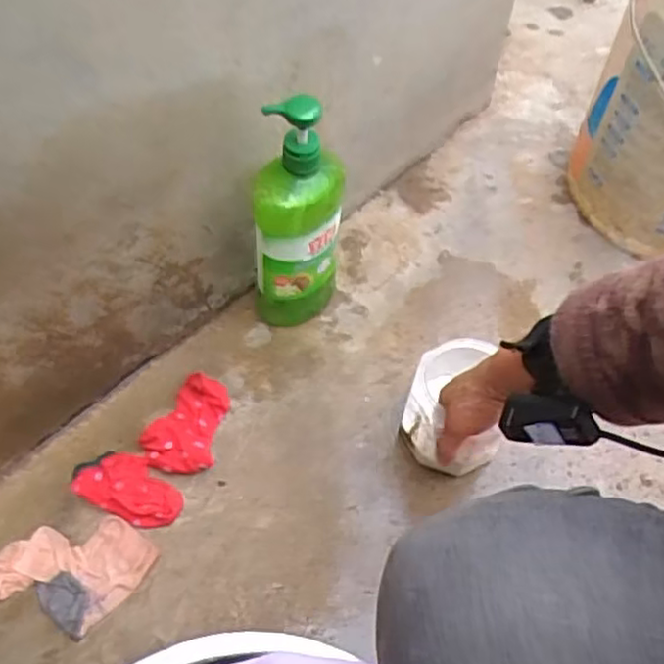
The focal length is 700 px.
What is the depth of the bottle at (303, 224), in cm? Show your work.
Edges: (297, 94), (297, 325)
Physical size ≈ 23.1 cm
Size in pixels = 325 - 94 = 231 px
Distance from the camera = focal length × physical size / size in pixels = 700 × 23.1 / 231 = 70.0 cm
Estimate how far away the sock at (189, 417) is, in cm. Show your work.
Edges: (224, 385), (154, 468)
Physical size ≈ 11.0 cm
Size in pixels = √((224 - 154)² + (468 - 385)²) = 109 px
Distance from the camera = focal length × physical size / size in pixels = 700 × 11.0 / 109 = 70.6 cm
